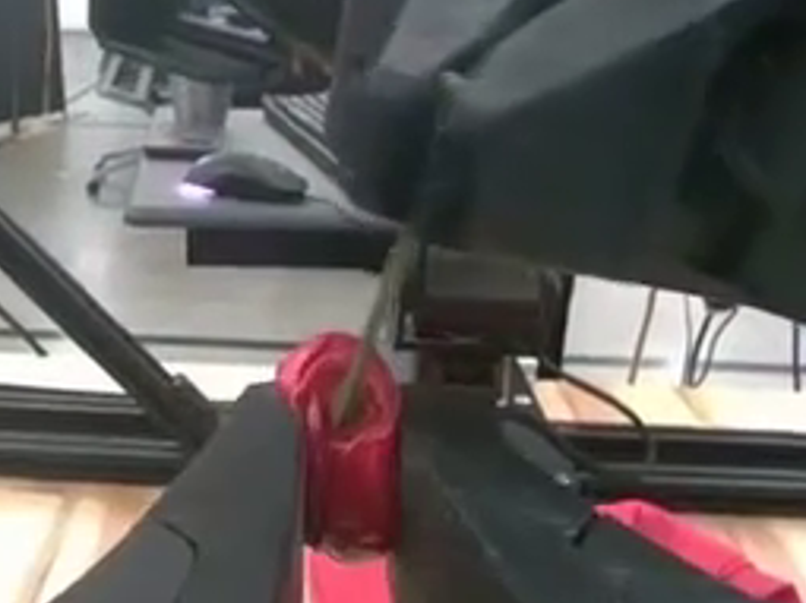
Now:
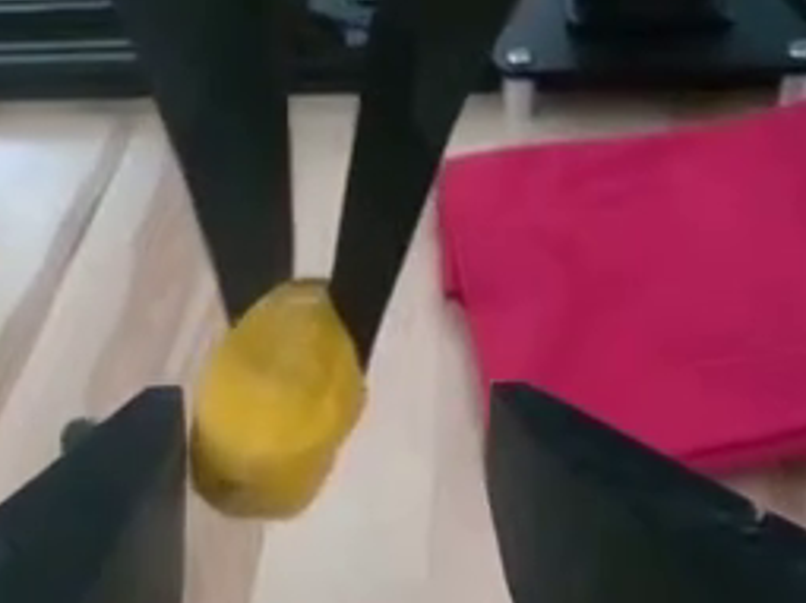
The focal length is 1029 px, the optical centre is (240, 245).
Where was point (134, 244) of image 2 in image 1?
hidden
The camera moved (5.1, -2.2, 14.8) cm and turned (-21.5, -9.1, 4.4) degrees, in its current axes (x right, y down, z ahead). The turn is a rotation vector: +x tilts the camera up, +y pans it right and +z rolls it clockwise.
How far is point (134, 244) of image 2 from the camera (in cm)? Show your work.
In image 1: hidden, so can't triangulate
Depth ≈ 38.8 cm
